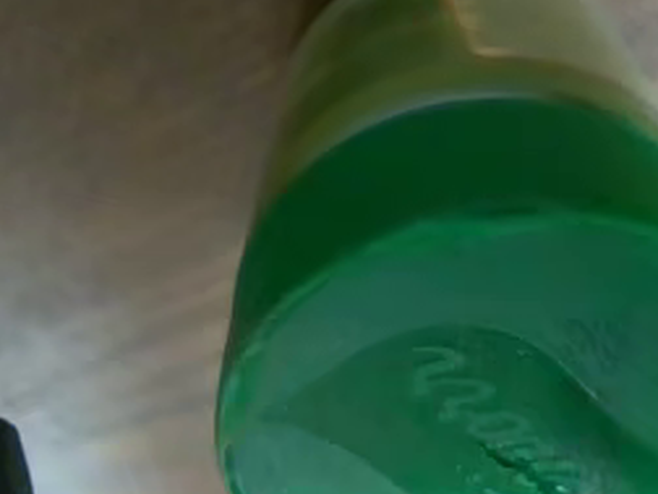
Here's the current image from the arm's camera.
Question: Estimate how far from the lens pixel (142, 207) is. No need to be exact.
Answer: It's roughly 18 cm from the lens.

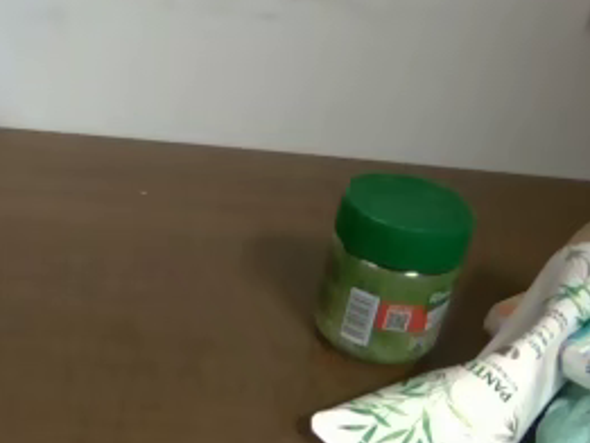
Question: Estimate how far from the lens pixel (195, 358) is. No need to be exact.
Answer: It's roughly 38 cm from the lens.

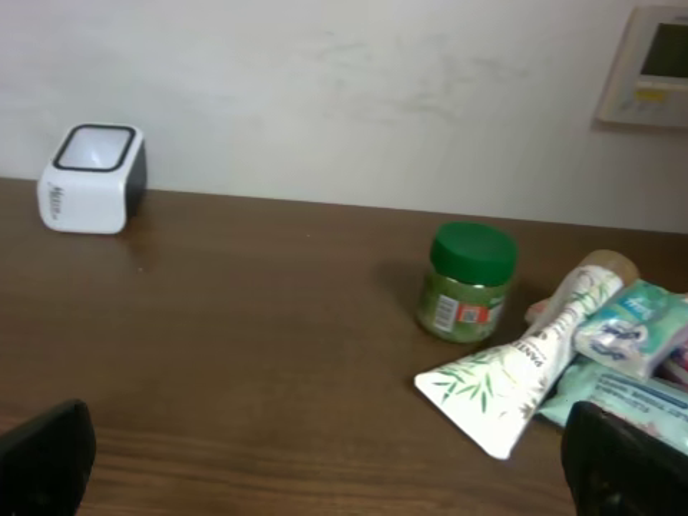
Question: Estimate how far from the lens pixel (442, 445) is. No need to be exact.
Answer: It's roughly 31 cm from the lens.

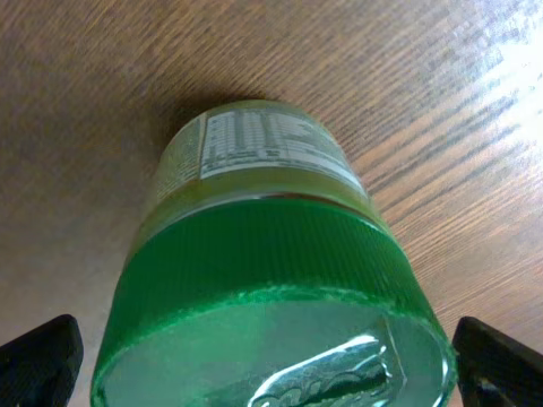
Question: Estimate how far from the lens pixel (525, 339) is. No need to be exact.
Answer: It's roughly 21 cm from the lens.

